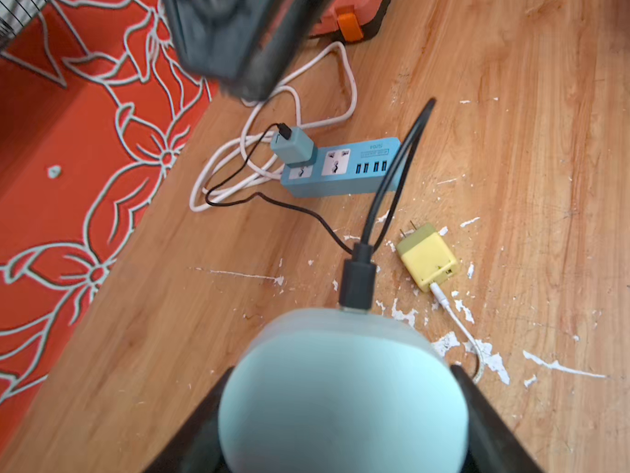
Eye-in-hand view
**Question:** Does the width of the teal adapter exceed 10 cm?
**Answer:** No

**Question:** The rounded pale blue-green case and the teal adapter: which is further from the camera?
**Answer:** The teal adapter

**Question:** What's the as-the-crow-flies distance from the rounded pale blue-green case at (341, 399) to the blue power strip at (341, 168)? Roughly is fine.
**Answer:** About 31 cm

